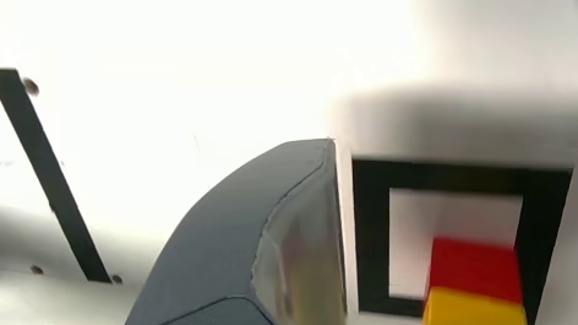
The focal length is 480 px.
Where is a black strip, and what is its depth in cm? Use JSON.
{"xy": [7, 84], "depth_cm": 24.9}
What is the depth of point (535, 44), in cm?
18.1
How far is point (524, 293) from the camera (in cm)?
25.0
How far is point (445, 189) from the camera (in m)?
0.23
